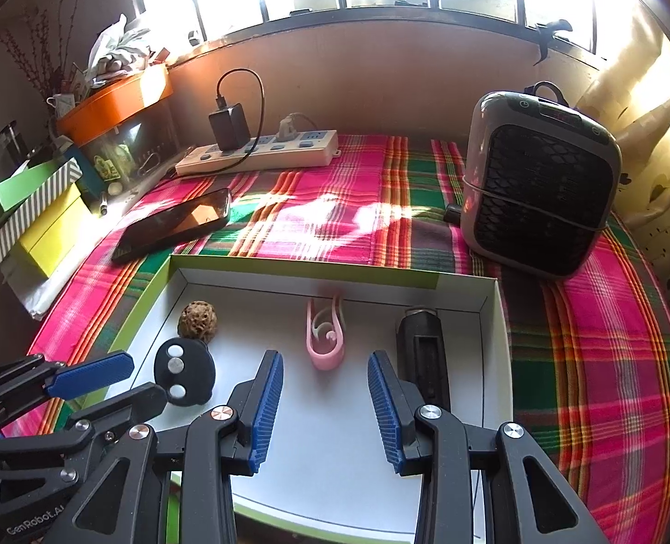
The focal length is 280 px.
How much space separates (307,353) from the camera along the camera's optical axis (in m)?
0.172

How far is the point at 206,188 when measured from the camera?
1.183 ft

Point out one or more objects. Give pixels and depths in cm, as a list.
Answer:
- black bar (421, 360): 13.8 cm
- pink clip (325, 337): 16.6 cm

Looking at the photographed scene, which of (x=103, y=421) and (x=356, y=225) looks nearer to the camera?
(x=103, y=421)

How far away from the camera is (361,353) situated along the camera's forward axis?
0.552 feet

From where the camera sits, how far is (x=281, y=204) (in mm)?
289

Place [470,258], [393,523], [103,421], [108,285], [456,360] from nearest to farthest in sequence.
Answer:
[103,421] < [393,523] < [456,360] < [470,258] < [108,285]

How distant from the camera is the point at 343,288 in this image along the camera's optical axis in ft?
0.616

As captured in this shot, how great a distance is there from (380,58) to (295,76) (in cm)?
14.8

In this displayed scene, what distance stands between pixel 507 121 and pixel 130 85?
21.58 inches

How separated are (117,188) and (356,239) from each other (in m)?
0.506

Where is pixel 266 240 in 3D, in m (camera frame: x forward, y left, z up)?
(0.253, 0.063, 0.029)

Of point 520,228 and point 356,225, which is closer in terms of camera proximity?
point 520,228

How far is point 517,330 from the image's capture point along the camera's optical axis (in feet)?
0.543

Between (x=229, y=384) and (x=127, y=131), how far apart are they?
51.3 cm

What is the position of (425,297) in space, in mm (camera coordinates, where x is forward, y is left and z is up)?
(175, -58, -16)

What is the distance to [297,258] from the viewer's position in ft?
0.766

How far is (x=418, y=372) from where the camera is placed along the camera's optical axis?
5.30 inches
